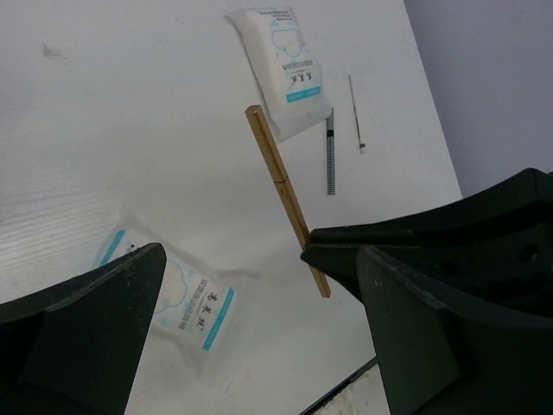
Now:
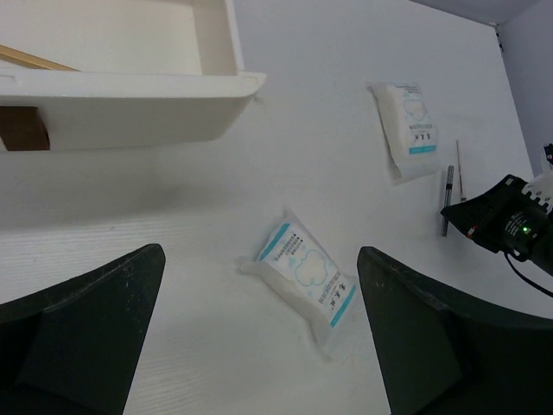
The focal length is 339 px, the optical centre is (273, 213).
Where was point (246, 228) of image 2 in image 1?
[65, 247]
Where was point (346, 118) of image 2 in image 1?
[199, 63]
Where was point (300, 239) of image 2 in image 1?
hidden
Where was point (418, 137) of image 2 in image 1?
[296, 78]
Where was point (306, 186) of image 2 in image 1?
[151, 168]
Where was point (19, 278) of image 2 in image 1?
out of view
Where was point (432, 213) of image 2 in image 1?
[326, 169]
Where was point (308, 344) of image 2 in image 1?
[184, 372]
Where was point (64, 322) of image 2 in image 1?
on the gripper
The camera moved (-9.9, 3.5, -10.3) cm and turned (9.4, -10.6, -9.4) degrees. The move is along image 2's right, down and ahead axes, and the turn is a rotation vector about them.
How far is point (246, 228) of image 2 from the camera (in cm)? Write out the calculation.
Match in image 1: (65, 247)
Lens distortion: small
Corrected for the turn = (65, 247) rotated by (-9.4, 10.6, 9.4) degrees = (133, 271)
Parallax in x = 133 - 246 = -113 px
Pixels from centre = 133 - 273 = -140 px
Depth = (focal length · move right - pixels from centre · move ahead) / parallax = (339 · (-9.9) - (-140) · (-10.3)) / (-113) = (-3356.1 - 1442) / (-113) = -4798.1 / (-113) = 42.5 cm
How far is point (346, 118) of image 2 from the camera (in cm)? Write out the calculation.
Match in image 1: (199, 63)
Lens distortion: small
Corrected for the turn = (199, 63) rotated by (-9.4, 10.6, 9.4) degrees = (284, 123)
Parallax in x = 284 - 346 = -62 px
Pixels from centre = 284 - 273 = 11 px
Depth = (focal length · move right - pixels from centre · move ahead) / parallax = (339 · (-9.9) - 11 · (-10.3)) / (-62) = (-3356.1 - (-113.3)) / (-62) = -3242.8 / (-62) = 52.3 cm
